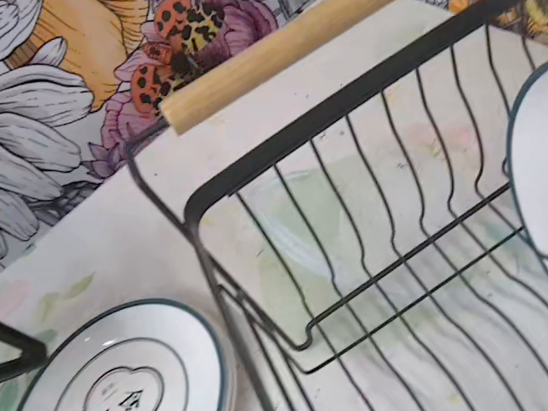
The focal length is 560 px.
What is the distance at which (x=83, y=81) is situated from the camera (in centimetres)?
68.7

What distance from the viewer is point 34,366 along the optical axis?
0.401 m

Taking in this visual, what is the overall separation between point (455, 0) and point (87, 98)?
42.0cm

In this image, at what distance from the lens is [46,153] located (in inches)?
27.18

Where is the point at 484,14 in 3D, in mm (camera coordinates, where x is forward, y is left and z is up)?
(346, -132, 108)

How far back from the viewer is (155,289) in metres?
0.533

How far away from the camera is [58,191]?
2.341 ft

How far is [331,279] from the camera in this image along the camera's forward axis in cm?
46.0

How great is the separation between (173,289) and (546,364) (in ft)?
1.068

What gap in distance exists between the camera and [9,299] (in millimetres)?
607

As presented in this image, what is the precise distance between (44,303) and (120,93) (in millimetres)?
251

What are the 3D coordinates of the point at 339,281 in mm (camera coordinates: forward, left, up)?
(456, -56, -60)

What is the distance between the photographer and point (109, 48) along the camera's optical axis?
68.8 centimetres

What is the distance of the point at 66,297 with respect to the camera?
57.3cm

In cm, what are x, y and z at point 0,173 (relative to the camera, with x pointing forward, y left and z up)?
(67.1, 28.5, 2.6)
